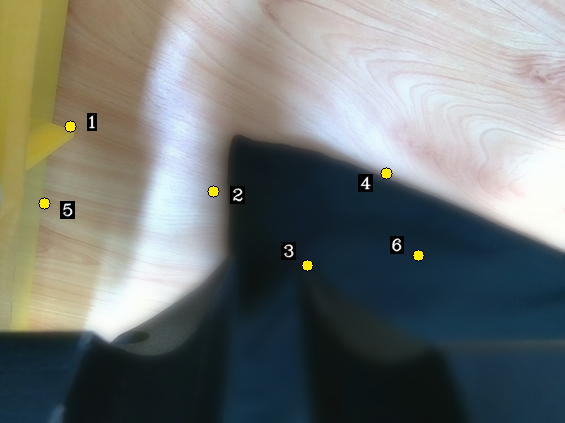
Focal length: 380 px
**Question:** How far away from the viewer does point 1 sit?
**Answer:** Roughly 12.2 cm

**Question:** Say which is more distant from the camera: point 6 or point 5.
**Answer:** Point 6

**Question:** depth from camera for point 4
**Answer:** Roughly 14.2 cm

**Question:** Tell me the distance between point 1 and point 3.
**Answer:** Roughly 9.2 cm

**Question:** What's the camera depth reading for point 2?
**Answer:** Roughly 13.8 cm

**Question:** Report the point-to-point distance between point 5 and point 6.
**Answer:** Roughly 14.8 cm

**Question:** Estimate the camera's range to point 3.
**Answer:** Roughly 13.4 cm

